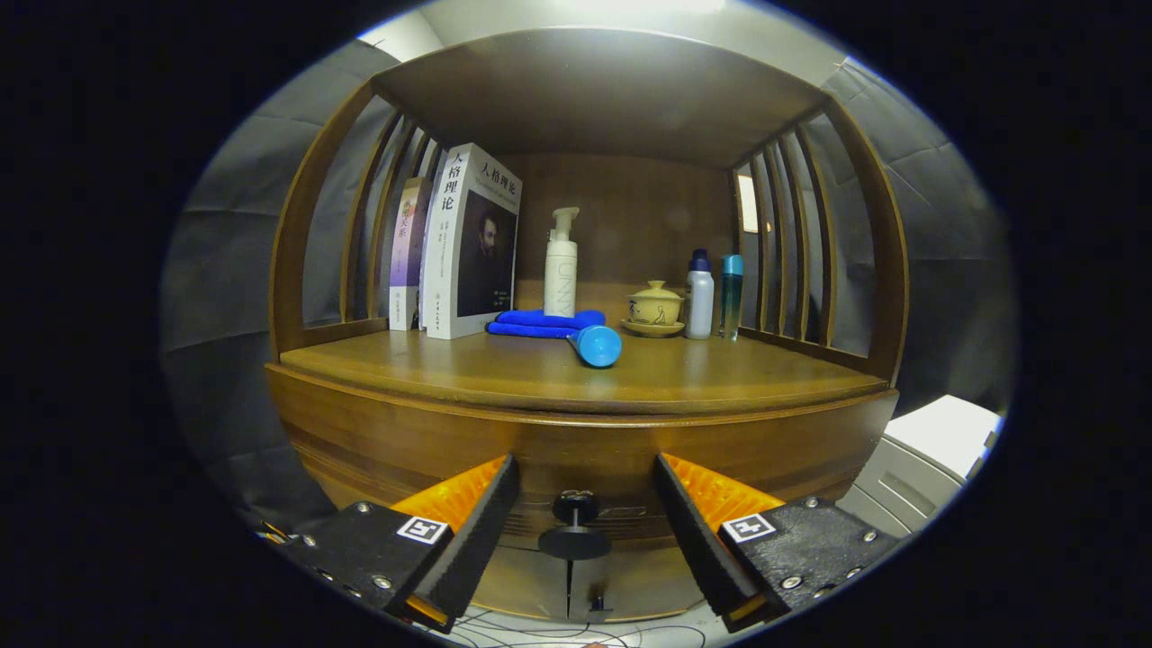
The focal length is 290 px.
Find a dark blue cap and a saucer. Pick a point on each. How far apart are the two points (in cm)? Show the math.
Dark blue cap: pixel (697, 264), depth ≈ 36.1 cm
Saucer: pixel (650, 329), depth ≈ 36.4 cm
Difference in the image plane ≈ 12.2 cm
Depth difference = 36.4 - 36.1 = 0.3 cm
Total distance = √(difference in the image plane² + depth difference²) = √(12.2² + 0.3²) = 12.2 cm
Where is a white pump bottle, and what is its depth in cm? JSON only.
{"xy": [562, 248], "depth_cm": 36.4}
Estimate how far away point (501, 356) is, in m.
0.231
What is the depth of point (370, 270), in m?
0.273
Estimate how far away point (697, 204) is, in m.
0.454
